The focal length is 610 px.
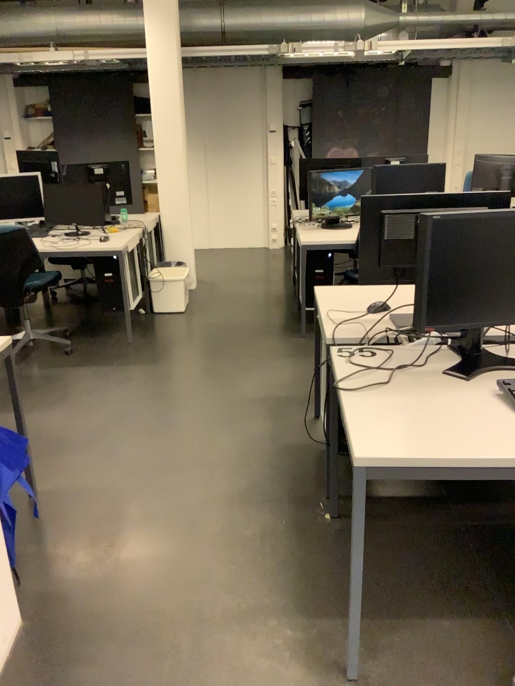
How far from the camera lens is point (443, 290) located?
189 centimetres

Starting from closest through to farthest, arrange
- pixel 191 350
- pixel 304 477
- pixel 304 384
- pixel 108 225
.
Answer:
pixel 304 477
pixel 304 384
pixel 191 350
pixel 108 225

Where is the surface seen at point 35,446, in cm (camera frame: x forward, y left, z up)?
(305, 112, -52)

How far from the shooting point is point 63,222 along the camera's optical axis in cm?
481

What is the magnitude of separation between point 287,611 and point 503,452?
0.93 metres

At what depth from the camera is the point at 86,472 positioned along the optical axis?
2.82 metres

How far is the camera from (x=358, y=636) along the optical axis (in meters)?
1.88

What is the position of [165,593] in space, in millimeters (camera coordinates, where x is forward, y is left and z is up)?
(2069, 312, -855)

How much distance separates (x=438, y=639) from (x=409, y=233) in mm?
1427

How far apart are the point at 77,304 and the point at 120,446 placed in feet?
6.78

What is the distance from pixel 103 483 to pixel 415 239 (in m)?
1.71

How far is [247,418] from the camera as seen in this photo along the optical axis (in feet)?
10.9

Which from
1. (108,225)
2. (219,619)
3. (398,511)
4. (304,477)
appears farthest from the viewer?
(108,225)

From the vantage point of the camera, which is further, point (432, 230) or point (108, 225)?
point (108, 225)

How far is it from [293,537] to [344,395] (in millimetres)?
786

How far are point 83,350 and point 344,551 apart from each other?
2.73m

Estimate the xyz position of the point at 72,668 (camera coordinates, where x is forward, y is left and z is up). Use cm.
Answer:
(180, 55, -96)

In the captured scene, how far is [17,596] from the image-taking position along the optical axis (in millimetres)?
2053

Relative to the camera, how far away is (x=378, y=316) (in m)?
2.54

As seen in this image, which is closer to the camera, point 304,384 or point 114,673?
point 114,673

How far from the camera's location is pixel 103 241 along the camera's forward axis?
4.43 metres

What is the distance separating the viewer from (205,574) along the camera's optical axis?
2.16 meters

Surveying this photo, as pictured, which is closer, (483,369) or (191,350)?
(483,369)
